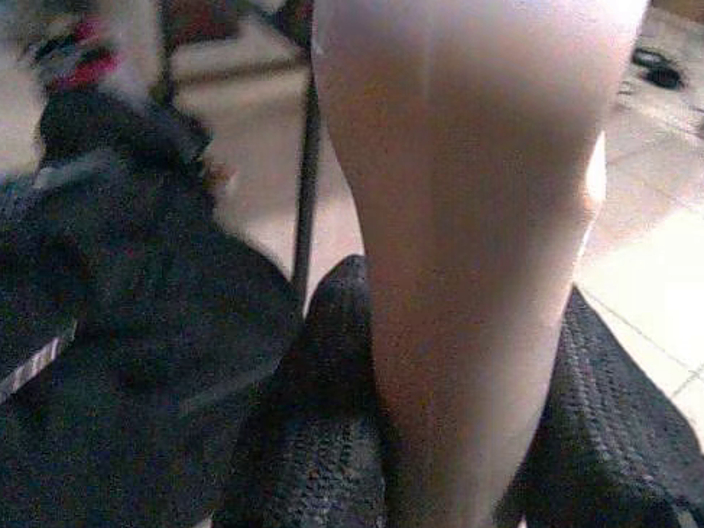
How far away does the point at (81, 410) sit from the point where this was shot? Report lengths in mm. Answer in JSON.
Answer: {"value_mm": 591}
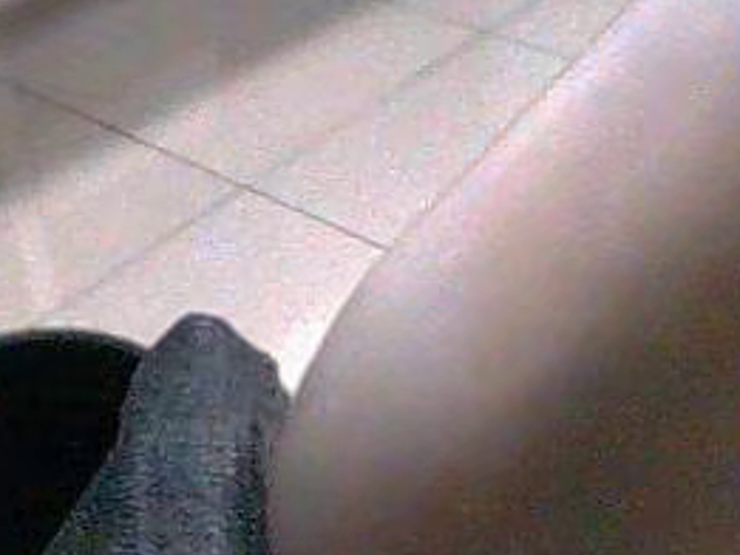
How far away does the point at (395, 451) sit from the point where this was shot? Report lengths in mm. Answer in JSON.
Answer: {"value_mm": 61}
